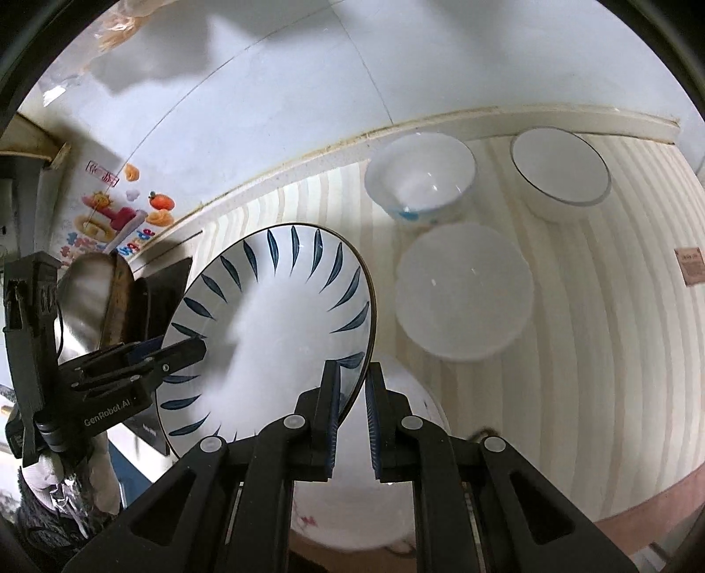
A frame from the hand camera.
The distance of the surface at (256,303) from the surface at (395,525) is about 25.2 centimetres.
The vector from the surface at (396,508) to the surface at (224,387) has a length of 19.8 centimetres.
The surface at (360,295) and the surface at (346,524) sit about 25.4 centimetres from each other.
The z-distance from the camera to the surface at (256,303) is 19.2 centimetres.
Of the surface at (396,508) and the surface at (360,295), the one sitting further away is the surface at (396,508).
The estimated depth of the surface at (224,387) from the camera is 18.5 centimetres.
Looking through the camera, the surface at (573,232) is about 21.6 centimetres away.
